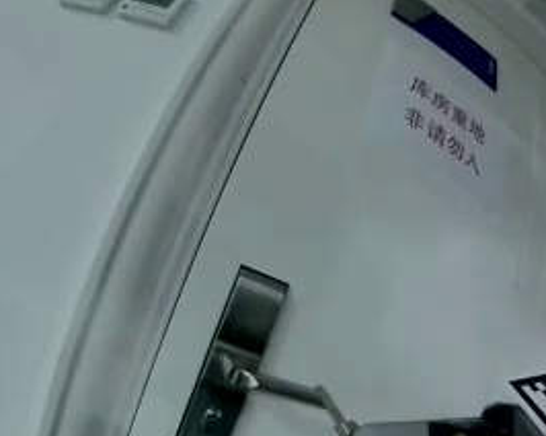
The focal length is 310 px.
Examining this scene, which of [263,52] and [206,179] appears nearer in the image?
[206,179]

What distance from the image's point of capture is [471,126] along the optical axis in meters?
0.575

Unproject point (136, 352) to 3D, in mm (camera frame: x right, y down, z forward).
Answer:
(-170, 160, 333)

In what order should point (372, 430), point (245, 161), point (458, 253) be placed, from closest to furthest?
point (372, 430)
point (245, 161)
point (458, 253)

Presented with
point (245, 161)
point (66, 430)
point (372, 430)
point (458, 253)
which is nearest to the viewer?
point (372, 430)

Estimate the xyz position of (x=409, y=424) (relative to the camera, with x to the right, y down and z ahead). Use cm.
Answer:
(10.8, 14.8, 19.0)

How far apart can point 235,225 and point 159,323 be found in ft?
0.532

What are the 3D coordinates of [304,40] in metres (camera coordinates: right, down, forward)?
(0.056, -0.300, 0.520)

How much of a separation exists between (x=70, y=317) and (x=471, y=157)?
2.284ft

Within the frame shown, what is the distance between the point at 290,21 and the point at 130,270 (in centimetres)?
47.4

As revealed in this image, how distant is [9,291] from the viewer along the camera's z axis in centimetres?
30.2

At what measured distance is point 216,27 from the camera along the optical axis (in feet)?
1.467

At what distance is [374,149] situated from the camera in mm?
496

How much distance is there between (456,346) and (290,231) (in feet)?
1.138

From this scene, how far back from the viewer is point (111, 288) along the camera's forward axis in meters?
0.329

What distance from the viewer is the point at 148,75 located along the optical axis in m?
0.421

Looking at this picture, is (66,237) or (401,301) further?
(401,301)

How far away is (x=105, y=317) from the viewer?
1.049ft

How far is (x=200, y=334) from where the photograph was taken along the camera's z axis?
36.4 centimetres

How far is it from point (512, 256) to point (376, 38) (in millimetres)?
476

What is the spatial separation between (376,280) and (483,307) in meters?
0.237

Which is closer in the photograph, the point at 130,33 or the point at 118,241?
the point at 118,241

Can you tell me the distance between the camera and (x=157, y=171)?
37.5cm
